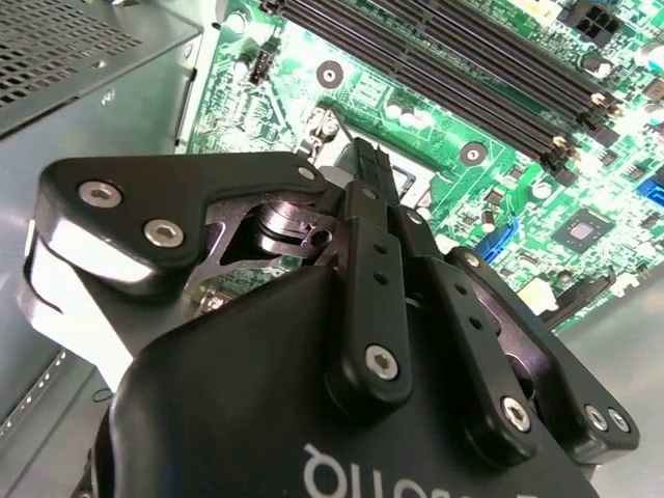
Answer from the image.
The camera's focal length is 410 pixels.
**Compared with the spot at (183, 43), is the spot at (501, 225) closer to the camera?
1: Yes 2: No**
2

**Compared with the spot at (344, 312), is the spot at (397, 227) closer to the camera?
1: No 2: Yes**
1

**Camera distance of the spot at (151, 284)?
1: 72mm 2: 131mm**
1

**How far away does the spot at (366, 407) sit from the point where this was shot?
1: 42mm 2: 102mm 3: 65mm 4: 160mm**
3

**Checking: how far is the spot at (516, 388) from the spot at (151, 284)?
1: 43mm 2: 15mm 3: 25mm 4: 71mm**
4

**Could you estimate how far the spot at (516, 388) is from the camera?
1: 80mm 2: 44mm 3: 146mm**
1

